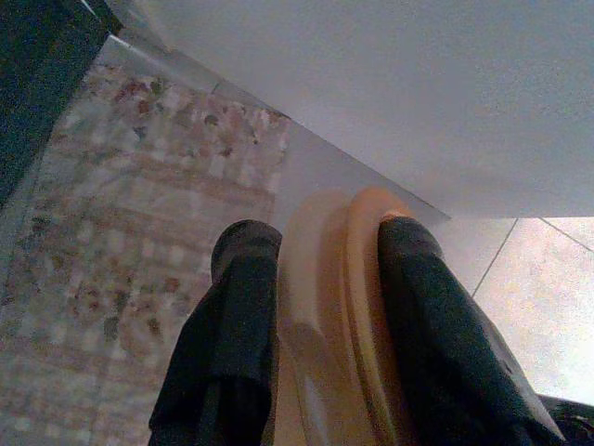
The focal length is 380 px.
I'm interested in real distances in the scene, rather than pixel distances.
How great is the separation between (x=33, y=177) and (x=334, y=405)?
721mm

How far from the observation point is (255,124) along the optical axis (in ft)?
2.111

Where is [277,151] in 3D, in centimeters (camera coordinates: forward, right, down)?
(64.8, -3.9, -11.9)

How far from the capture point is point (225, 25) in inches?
17.19

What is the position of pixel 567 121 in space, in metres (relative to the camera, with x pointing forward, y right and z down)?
(0.275, 0.196, -0.073)

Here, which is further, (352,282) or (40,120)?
(40,120)

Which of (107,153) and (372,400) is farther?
(107,153)

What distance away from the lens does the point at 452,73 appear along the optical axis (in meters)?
0.294

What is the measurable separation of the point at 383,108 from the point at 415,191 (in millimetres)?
265

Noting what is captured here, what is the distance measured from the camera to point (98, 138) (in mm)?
623

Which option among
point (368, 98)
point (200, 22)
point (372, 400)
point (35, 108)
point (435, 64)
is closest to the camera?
point (372, 400)

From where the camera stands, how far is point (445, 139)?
1.323 feet

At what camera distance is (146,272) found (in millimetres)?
634

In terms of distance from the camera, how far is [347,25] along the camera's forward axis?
1.017 feet

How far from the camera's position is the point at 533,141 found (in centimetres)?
32.1

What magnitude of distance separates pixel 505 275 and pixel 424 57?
0.529 metres

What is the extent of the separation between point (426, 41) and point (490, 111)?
0.085 meters

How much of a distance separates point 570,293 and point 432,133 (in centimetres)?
51.3

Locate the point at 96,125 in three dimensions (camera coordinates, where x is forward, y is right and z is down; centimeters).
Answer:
(62.2, -34.0, -15.8)

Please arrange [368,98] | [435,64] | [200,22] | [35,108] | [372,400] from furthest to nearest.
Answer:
1. [35,108]
2. [200,22]
3. [368,98]
4. [435,64]
5. [372,400]

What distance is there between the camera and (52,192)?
62.0 cm

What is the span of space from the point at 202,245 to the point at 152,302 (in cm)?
12.8

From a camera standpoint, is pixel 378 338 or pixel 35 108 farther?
pixel 35 108
